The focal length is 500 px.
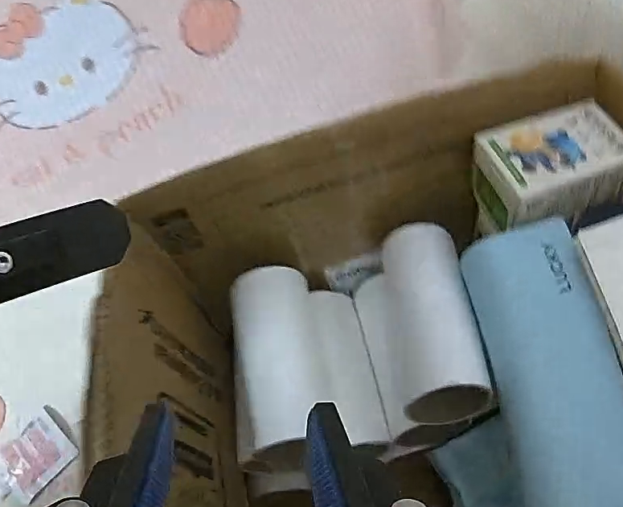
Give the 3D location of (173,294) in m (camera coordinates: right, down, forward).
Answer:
(-0.073, 0.022, 0.256)

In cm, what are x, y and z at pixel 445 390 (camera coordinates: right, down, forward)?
(6.2, 6.1, 21.3)

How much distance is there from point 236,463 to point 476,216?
0.670ft

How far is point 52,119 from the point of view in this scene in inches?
18.83

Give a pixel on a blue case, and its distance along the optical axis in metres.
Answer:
(547, 380), 0.187 metres

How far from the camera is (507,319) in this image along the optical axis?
0.208 meters

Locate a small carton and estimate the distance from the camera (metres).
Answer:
(555,162), 0.214 metres

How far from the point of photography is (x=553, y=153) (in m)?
0.218

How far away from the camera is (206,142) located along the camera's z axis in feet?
1.729

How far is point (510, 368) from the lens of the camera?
0.655 feet

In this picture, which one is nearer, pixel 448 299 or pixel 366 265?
pixel 448 299

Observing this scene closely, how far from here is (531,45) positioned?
33.0cm

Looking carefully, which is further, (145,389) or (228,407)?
(228,407)

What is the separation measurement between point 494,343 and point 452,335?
0.068 feet

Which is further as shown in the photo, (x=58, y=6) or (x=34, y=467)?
(x=58, y=6)

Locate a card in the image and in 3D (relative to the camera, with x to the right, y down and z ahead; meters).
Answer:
(34,455), at (-0.239, 0.176, 0.357)

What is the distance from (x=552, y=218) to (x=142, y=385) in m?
0.203

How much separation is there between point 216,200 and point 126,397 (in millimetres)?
127

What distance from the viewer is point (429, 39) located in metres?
0.481

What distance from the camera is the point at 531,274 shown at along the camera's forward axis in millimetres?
207
